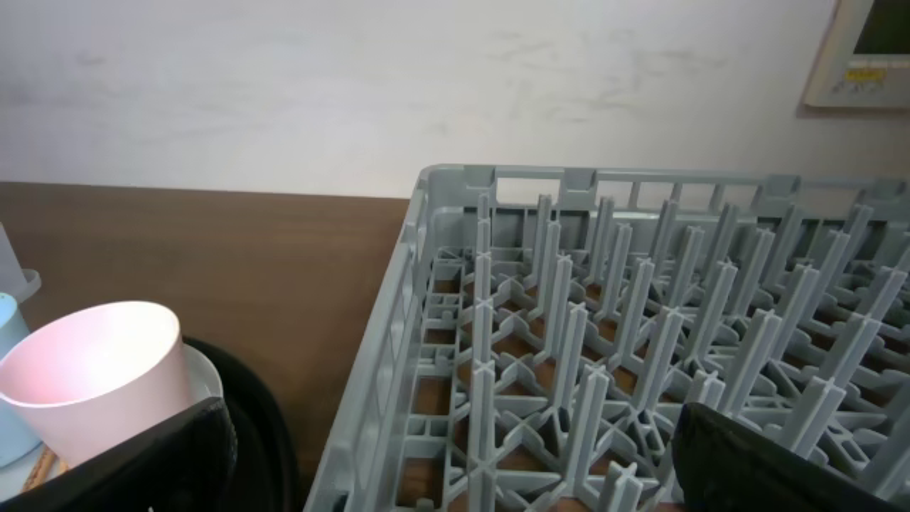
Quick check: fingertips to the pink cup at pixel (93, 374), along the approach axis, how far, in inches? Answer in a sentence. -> The gripper's remaining advance to be level with the pink cup at pixel (93, 374) is 5.3 inches.
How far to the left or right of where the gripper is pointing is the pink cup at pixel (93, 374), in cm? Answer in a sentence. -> Lining my fingers up with the pink cup at pixel (93, 374) takes a sideways move of 20.3 centimetres to the left.
